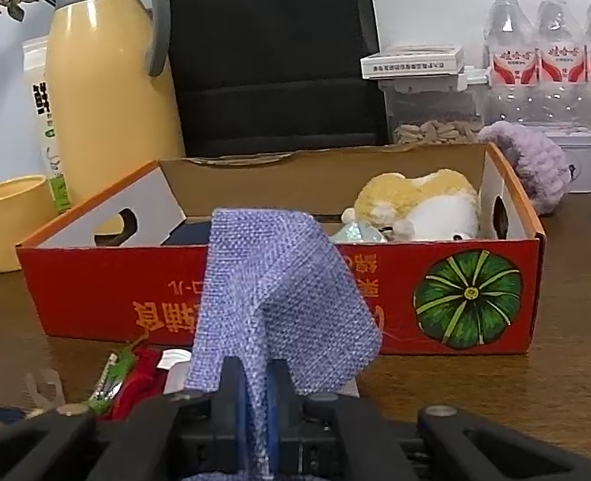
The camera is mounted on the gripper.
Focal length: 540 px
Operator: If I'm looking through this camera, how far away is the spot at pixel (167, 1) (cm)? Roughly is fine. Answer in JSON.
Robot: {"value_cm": 48}
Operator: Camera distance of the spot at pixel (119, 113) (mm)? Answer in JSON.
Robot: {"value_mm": 508}
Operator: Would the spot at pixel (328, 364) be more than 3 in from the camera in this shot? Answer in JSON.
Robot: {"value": true}
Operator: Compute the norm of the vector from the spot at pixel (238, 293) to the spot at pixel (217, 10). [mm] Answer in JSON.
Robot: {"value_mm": 521}
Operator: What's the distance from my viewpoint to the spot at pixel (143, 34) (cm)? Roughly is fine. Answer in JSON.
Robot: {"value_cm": 51}
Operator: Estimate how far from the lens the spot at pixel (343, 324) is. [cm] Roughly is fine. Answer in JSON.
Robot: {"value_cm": 17}
